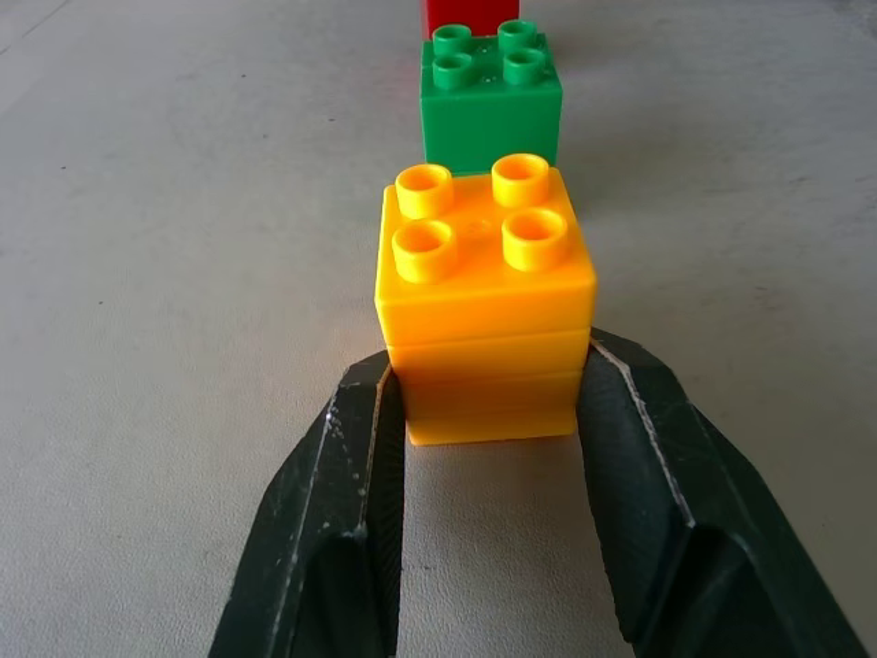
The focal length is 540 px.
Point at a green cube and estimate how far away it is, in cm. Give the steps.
Pixel: (491, 92)
Opposite edges: (422, 102), (561, 92)
Size in the image = sqrt((561 - 422)^2 + (102 - 92)^2) = 139 px
Physical size: about 3.1 cm
Distance = focal length * physical size / size in the image = 540 * 3.1 / 139 = 12.0 cm
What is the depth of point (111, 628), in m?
0.088
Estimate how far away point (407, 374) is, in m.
0.091
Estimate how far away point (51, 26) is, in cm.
26.0
